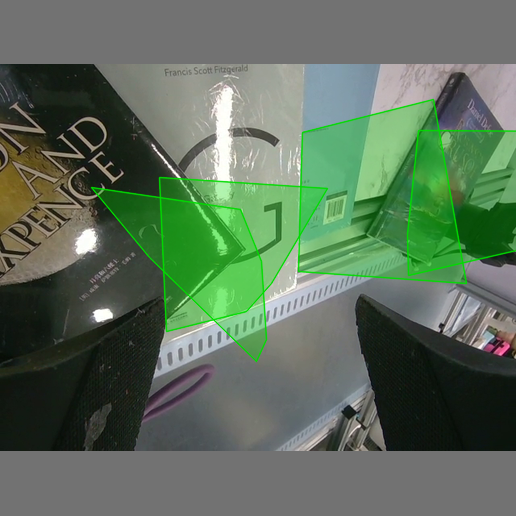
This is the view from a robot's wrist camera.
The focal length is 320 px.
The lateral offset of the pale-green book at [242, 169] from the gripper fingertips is 1.3 cm left.
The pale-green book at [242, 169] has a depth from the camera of 22.4 cm.
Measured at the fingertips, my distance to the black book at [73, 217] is 10.9 cm.
